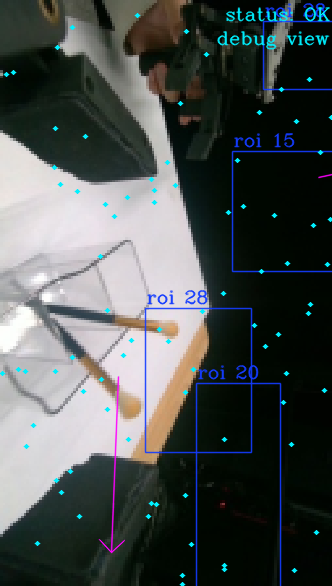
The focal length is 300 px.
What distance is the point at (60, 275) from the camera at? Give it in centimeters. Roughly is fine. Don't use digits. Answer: twenty centimetres
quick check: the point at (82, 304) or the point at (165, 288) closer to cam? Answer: the point at (82, 304)
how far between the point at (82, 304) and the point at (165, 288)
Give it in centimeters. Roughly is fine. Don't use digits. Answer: twenty-seven centimetres
